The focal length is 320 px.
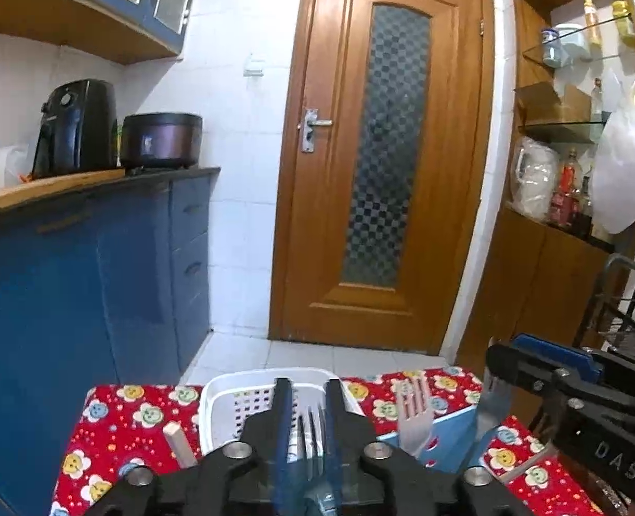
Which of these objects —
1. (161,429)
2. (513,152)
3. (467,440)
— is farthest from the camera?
(513,152)

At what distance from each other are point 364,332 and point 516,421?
1.15 metres

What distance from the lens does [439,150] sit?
125.8 cm

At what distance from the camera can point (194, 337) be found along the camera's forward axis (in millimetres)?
1284

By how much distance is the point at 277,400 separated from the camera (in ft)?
0.34

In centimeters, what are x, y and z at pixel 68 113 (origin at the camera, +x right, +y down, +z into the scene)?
(-65.1, -42.0, 60.4)

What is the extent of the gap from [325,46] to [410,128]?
1.628ft

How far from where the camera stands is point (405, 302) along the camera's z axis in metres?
1.45

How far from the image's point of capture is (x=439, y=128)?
1.23 m

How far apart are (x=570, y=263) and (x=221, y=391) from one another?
3.150 feet

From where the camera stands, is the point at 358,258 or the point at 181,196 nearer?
the point at 181,196

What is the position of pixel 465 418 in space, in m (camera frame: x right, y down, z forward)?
(0.104, 0.107, 0.184)

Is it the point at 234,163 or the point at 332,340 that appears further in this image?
the point at 332,340

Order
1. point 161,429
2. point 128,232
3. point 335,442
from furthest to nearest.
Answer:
1. point 128,232
2. point 161,429
3. point 335,442

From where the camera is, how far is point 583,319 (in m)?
0.38

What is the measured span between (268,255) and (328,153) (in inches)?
20.48

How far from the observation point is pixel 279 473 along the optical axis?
0.226ft

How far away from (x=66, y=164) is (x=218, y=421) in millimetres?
800

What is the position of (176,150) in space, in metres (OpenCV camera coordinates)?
(-0.487, -0.394, 1.012)

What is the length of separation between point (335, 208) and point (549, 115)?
962 mm

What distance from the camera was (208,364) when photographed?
127.7cm

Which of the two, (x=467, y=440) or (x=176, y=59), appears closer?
(x=467, y=440)

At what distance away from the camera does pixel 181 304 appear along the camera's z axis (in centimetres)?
111.6
